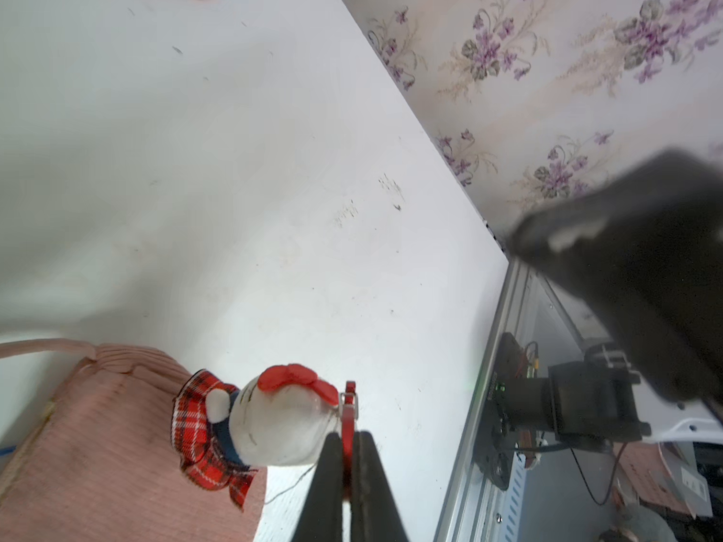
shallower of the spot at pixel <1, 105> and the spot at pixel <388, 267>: the spot at pixel <1, 105>
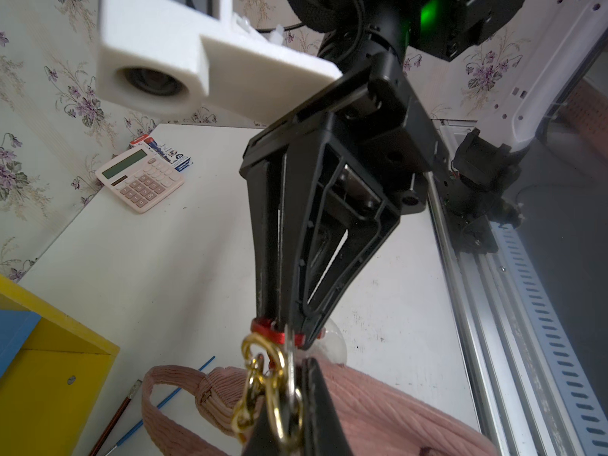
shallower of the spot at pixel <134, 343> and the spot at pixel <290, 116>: the spot at pixel <290, 116>
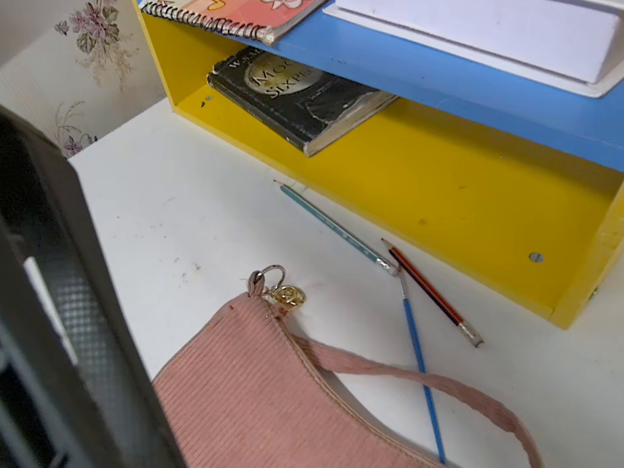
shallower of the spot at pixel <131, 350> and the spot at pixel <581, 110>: the spot at pixel <131, 350>
